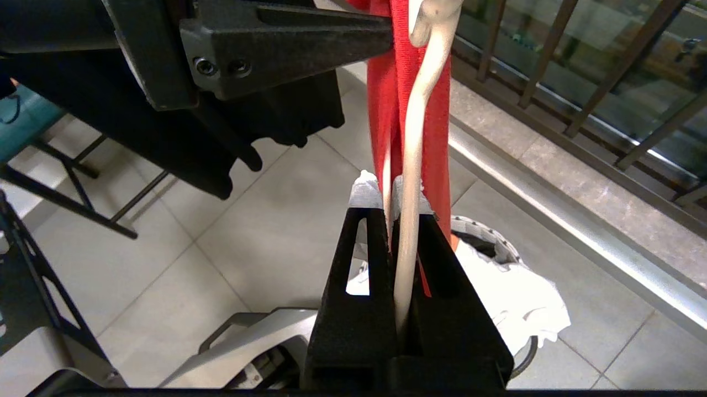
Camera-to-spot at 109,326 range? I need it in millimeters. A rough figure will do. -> about 1317 millimetres
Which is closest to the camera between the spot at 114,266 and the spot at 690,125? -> the spot at 690,125
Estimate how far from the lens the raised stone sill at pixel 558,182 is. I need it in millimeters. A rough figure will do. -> about 875 millimetres
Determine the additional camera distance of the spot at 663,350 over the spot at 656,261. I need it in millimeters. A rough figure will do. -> about 154 millimetres
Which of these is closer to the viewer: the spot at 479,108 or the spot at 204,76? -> the spot at 204,76
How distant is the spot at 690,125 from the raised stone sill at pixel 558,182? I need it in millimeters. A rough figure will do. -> about 266 millimetres
